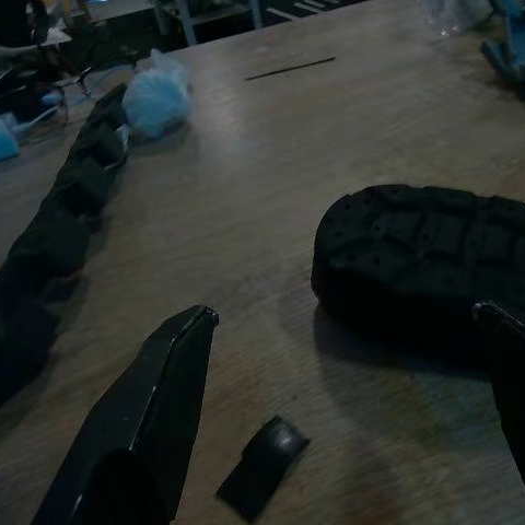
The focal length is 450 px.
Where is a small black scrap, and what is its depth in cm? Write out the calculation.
Location: (263, 467)
Edge pixels: (242, 454), (282, 481)
Size in the image = sqrt((282 - 242)^2 + (481 - 454)^2) = 48 px
Physical size: about 1.8 cm
Distance = focal length * physical size / size in the image = 450 * 1.8 / 48 = 16.9 cm
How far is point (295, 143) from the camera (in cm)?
34.4
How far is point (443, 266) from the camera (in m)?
0.176
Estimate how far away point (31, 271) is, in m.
0.227
